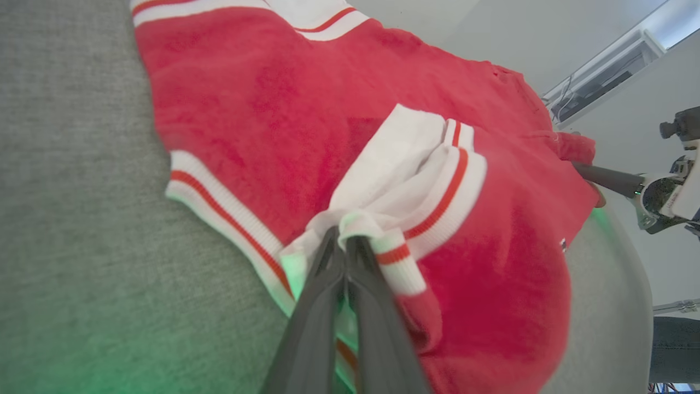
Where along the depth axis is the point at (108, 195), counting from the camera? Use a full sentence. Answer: From the viewpoint of this photo, the point at (108, 195) is 83 mm away.
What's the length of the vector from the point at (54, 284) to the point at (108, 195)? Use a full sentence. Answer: The Euclidean distance from the point at (54, 284) to the point at (108, 195) measures 28 mm.
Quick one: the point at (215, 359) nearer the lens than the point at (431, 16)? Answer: yes
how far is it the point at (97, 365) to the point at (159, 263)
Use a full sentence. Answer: Measured point to point, the point at (97, 365) and the point at (159, 263) are 28 mm apart.
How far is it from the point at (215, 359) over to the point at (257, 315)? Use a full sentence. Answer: The point at (257, 315) lies at a distance from the point at (215, 359) of about 16 mm.
